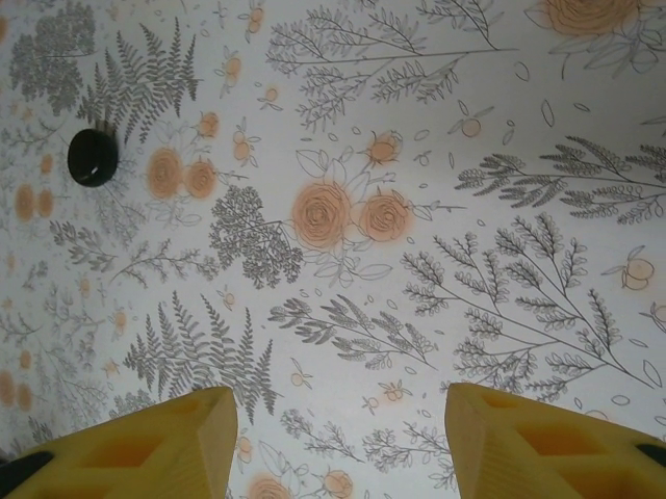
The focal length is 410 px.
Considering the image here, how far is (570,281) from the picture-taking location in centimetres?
18.5

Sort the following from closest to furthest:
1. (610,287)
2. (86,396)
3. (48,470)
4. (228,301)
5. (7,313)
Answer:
(48,470) → (610,287) → (228,301) → (86,396) → (7,313)

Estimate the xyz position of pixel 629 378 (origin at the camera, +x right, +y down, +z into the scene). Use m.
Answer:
(0.127, 0.056, 0.174)

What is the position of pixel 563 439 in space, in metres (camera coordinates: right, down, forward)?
(0.040, 0.034, 0.071)

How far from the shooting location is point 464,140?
20.8 centimetres

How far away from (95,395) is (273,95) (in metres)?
0.30

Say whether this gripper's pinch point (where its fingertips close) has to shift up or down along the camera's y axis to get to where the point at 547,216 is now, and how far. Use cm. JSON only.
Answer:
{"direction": "up", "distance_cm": 5.1}

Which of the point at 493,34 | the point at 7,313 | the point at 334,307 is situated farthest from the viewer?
the point at 7,313

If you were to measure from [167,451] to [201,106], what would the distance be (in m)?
0.28

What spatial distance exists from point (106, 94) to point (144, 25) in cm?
6.9

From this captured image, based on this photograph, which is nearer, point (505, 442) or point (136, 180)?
point (505, 442)

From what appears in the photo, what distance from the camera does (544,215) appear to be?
190mm

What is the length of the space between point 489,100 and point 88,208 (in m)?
0.34

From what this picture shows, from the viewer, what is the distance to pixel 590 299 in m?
0.18

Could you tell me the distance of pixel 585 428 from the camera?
69 millimetres

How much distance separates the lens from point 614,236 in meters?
0.18

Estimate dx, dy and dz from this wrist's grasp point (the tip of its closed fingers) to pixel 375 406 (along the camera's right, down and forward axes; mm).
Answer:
(21, 54, 137)

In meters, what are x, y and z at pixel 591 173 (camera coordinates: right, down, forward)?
(0.115, -0.034, 0.181)

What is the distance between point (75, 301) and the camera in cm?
37.4

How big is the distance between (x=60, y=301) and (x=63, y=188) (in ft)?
0.36

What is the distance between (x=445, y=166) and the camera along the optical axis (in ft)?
0.70

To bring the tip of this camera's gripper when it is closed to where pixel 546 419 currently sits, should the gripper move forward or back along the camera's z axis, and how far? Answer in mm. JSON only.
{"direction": "back", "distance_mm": 21}

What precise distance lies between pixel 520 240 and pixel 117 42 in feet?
1.19

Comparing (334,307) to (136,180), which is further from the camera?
(136,180)

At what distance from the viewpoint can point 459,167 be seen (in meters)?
0.21

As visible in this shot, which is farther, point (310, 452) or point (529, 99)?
point (310, 452)

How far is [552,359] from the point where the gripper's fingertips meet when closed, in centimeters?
13.8
